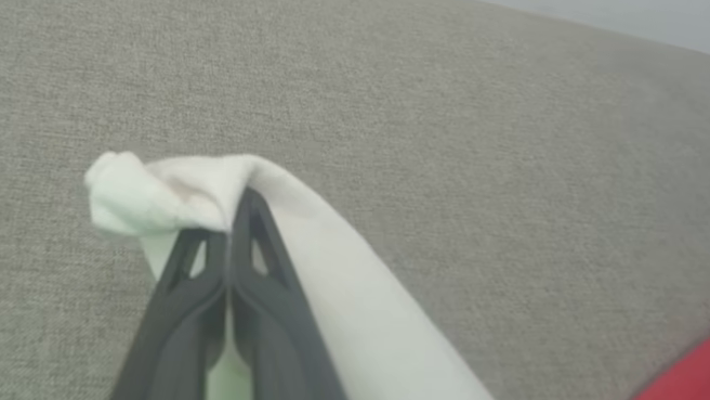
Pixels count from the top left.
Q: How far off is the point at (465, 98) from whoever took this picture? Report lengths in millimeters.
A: 293
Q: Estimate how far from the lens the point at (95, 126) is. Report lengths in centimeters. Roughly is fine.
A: 19
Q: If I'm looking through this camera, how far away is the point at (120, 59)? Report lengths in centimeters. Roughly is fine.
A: 22
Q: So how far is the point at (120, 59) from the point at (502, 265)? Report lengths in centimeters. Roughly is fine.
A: 18
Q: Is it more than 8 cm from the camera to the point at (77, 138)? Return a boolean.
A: True
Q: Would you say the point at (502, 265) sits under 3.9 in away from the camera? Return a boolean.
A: False
